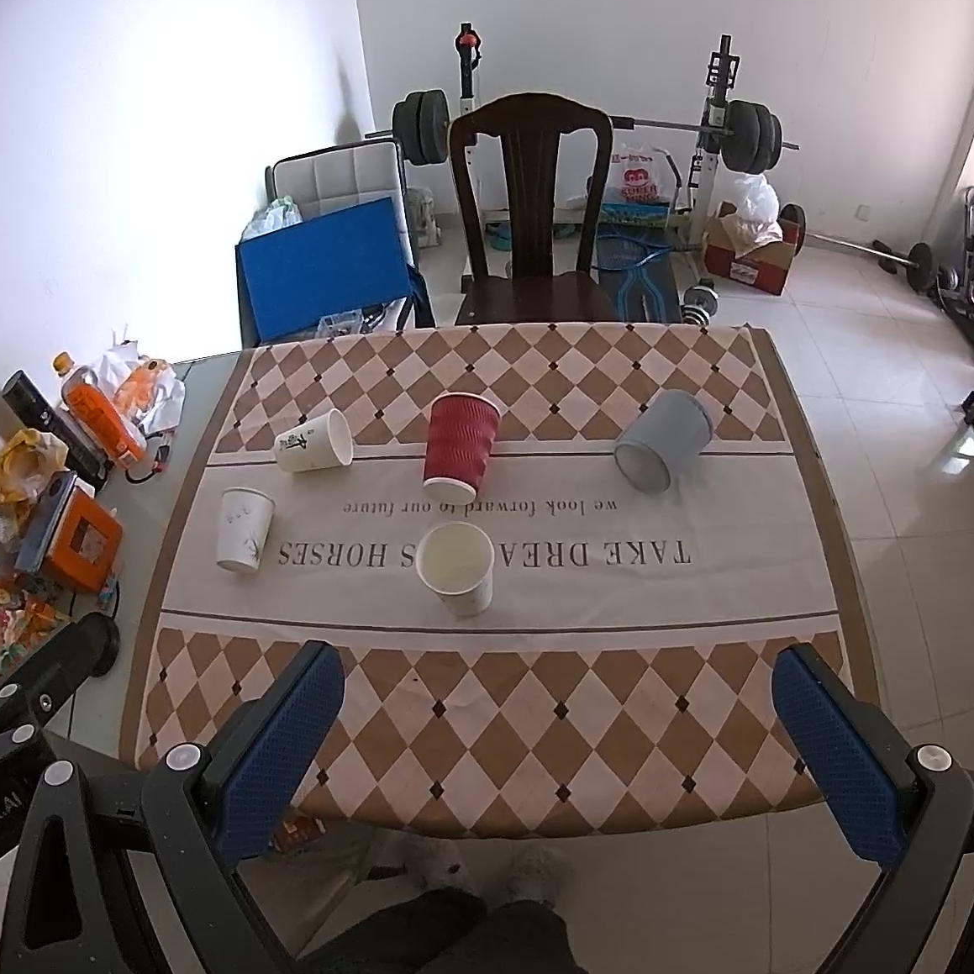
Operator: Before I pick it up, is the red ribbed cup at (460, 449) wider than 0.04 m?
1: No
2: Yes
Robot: 2: Yes
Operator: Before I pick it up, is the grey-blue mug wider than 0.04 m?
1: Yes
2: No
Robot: 1: Yes
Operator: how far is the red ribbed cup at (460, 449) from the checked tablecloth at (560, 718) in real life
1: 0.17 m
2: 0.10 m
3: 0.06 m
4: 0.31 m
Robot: 4: 0.31 m
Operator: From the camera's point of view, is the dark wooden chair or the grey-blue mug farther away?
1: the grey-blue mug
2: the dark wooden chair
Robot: 2: the dark wooden chair
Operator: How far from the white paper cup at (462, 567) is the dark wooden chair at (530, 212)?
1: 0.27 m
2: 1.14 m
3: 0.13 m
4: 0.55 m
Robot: 2: 1.14 m
